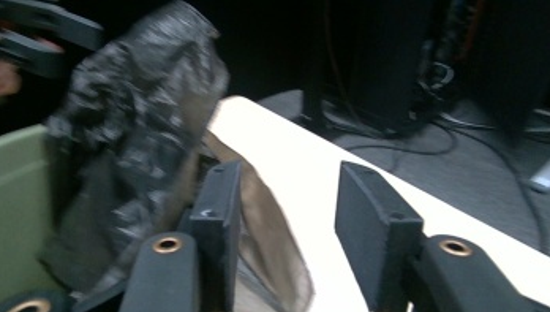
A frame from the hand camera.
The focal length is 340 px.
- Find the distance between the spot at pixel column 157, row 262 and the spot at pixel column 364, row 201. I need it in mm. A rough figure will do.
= 47
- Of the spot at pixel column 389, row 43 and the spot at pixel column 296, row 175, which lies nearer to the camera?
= spot at pixel column 296, row 175
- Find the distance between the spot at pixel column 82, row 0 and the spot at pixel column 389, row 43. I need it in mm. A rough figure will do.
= 1206
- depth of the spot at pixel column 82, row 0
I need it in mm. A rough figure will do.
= 1017
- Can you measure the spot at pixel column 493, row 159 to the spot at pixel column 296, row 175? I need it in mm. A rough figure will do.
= 1519
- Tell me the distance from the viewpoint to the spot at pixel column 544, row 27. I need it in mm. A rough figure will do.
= 1374
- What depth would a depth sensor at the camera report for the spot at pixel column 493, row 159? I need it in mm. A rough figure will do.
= 1680
